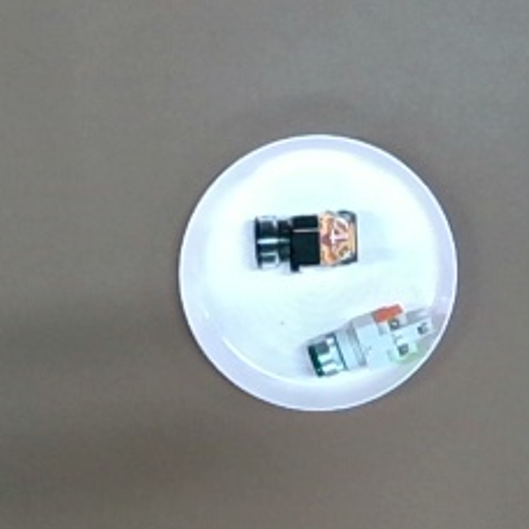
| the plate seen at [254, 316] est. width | 18.7 centimetres. |
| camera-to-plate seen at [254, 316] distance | 62.1 centimetres. |
